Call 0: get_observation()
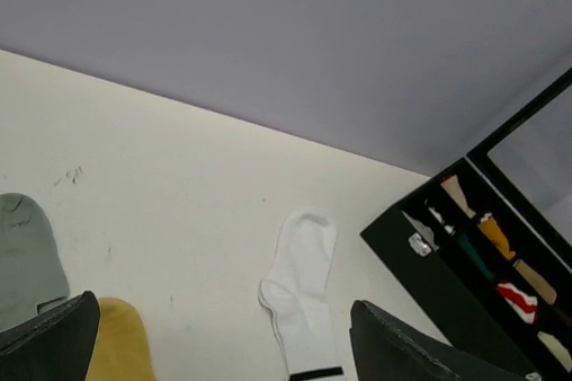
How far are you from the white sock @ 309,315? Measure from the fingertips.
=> 40.5 centimeters
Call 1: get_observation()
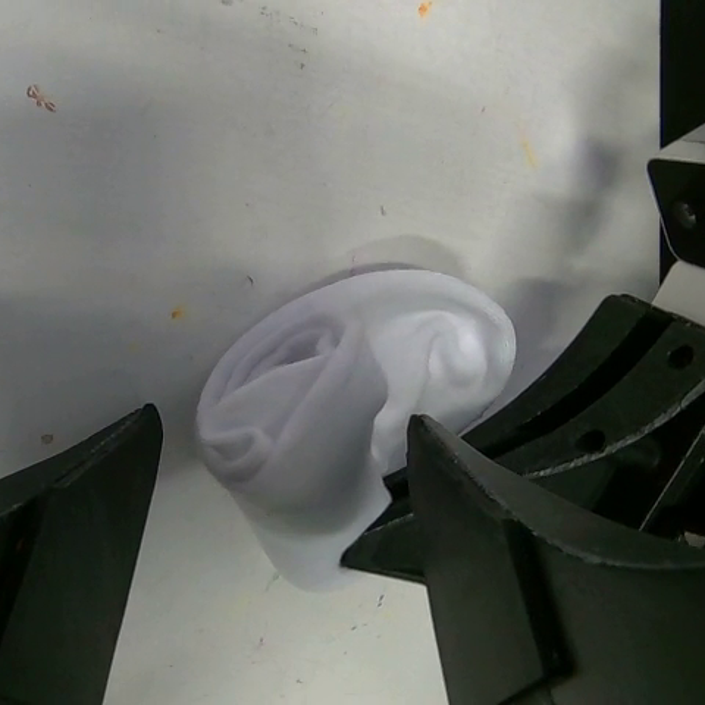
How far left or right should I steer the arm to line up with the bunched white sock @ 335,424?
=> Right: 1.5 centimeters
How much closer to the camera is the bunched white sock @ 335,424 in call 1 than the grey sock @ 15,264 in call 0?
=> 26.2 centimeters
